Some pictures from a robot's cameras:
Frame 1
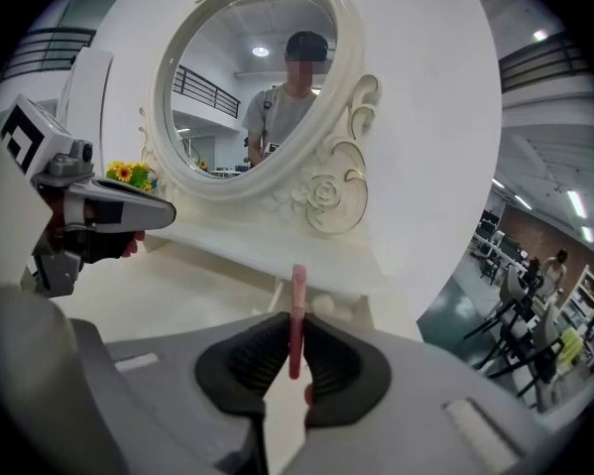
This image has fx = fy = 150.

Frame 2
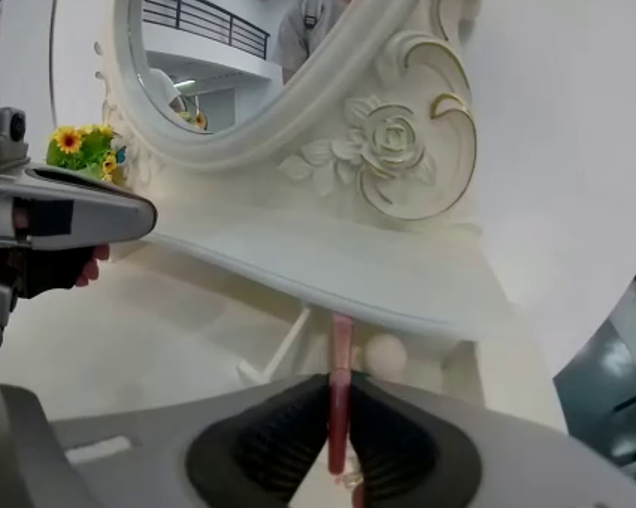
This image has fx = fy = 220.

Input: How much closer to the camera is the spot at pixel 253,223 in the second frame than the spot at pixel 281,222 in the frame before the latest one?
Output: 2.0 inches
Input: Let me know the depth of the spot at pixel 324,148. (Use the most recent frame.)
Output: 8.8 inches
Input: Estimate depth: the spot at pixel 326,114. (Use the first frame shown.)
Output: 7.7 inches
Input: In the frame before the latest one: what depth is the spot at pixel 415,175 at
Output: 8.7 inches
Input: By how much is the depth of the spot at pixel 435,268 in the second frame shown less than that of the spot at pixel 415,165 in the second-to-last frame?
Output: 1.1 inches
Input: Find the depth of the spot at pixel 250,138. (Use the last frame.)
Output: 9.2 inches
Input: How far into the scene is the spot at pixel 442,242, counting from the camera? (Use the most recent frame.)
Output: 8.7 inches
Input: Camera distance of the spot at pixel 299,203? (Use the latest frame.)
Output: 10.5 inches
